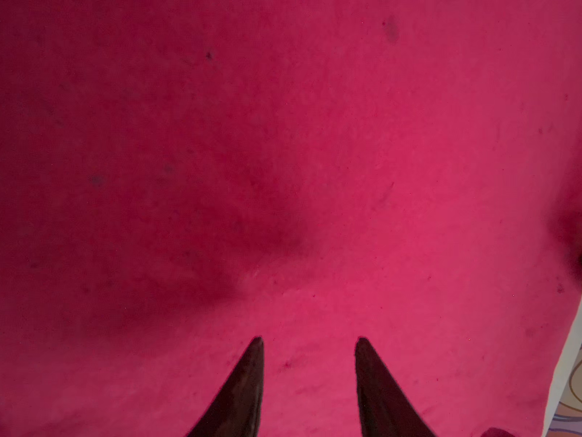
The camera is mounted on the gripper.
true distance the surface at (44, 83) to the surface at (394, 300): 0.19 m
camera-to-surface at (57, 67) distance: 0.08 m
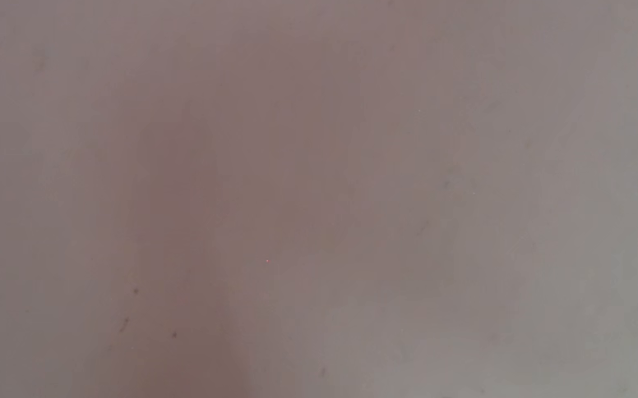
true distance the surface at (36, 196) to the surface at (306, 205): 0.04 m
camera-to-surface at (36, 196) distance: 0.08 m
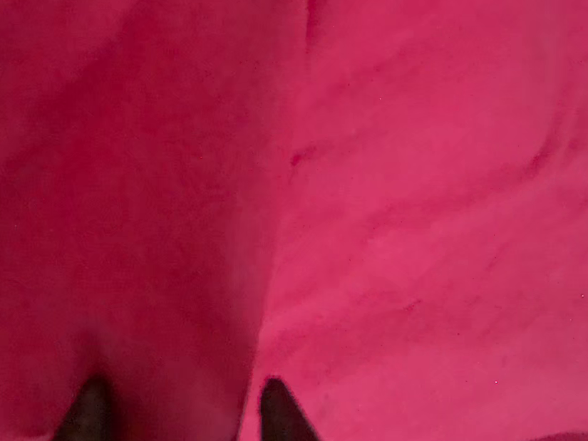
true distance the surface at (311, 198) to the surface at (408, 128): 0.03 m
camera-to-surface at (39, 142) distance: 0.09 m
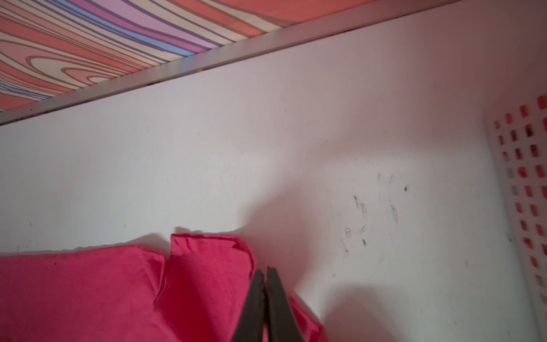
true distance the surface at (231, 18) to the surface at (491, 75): 0.24 m
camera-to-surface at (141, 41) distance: 0.24 m
